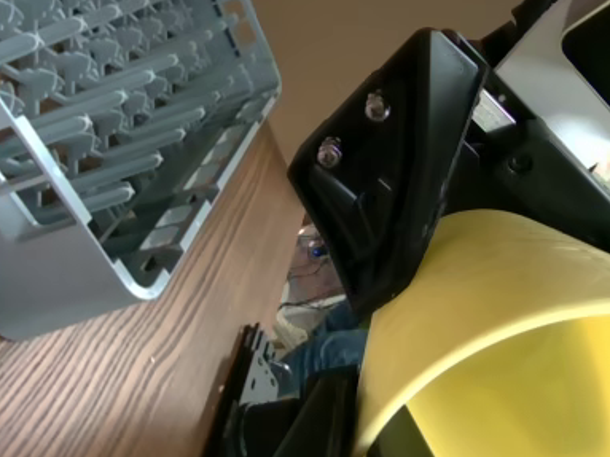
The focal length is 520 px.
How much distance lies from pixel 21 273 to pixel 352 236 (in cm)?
26.7

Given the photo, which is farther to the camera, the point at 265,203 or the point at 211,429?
the point at 265,203

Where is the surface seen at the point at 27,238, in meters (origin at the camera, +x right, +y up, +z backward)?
(-0.156, -0.005, -0.311)

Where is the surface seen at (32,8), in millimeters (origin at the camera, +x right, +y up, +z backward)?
(-210, 171, -418)

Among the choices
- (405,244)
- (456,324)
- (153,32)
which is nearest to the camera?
(456,324)

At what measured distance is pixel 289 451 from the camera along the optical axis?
66 mm

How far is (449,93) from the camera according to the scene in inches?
5.06

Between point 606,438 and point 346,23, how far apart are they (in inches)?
32.34

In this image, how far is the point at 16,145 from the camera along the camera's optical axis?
29.0 cm

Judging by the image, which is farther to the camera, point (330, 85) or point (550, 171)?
point (330, 85)

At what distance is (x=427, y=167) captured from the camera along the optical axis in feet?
0.381

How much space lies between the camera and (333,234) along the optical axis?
0.133 m

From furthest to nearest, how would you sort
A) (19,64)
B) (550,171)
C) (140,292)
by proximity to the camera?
(19,64)
(140,292)
(550,171)

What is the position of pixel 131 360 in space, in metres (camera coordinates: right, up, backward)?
(-0.146, -0.112, -0.460)

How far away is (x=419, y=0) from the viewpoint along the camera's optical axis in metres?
0.797

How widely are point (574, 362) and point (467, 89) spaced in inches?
2.85

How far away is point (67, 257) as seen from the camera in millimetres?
312

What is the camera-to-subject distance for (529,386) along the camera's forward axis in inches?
4.57

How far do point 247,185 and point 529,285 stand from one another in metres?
0.716

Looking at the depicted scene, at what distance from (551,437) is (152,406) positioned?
0.421 meters

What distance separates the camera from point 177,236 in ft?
1.302

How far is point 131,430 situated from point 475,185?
0.379 m
